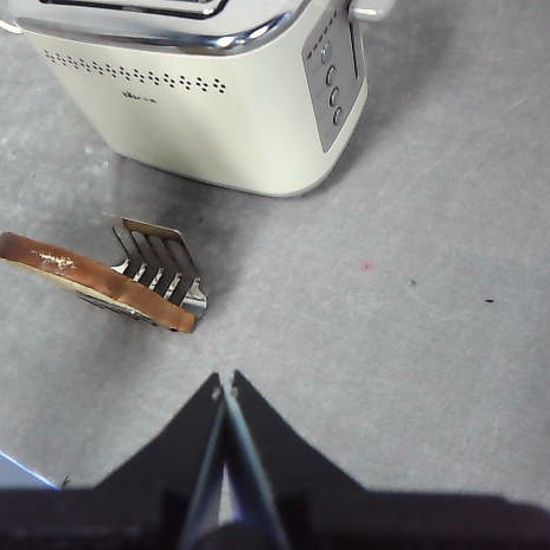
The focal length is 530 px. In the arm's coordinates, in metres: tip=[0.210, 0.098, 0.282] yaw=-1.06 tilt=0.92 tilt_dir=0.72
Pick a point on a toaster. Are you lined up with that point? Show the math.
Toaster: at (231, 94)
Spot straight below the gripper: (329, 531)
Offset right in the picture: about -0.032 m
Offset up in the picture: about 0.252 m
Picture right, in the arm's axes = (cos(yaw), sin(yaw)) = (cos(-1.06), sin(-1.06)) = (0.489, -0.872)
Picture up, in the arm's axes = (-sin(yaw), cos(yaw)) = (0.872, 0.489)
Move = offset right * picture right + offset up * picture up = -0.032 * (0.489, -0.872) + 0.252 * (0.872, 0.489) = (0.204, 0.151) m
Goal = tip + move = (0.210, 0.098) + (0.204, 0.151) = (0.414, 0.249) m
Distance to move = sqrt(0.204^2 + 0.151^2) = 0.254 m
Lined up (within 0.02 m)? 0.254 >= 0.02, so no
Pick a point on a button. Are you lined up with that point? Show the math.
Button: at (326, 52)
Spot straight below the gripper: (329, 531)
Offset right in the picture: about 0.033 m
Offset up in the picture: about 0.285 m
Picture right, in the arm's axes = (cos(yaw), sin(yaw)) = (cos(-1.06), sin(-1.06)) = (0.489, -0.872)
Picture up, in the arm's axes = (-sin(yaw), cos(yaw)) = (0.872, 0.489)
Move = offset right * picture right + offset up * picture up = 0.033 * (0.489, -0.872) + 0.285 * (0.872, 0.489) = (0.265, 0.111) m
Goal = tip + move = (0.210, 0.098) + (0.265, 0.111) = (0.475, 0.209) m
Distance to move = sqrt(0.265^2 + 0.111^2) = 0.287 m
Lined up (within 0.02 m)? 0.287 >= 0.02, so no
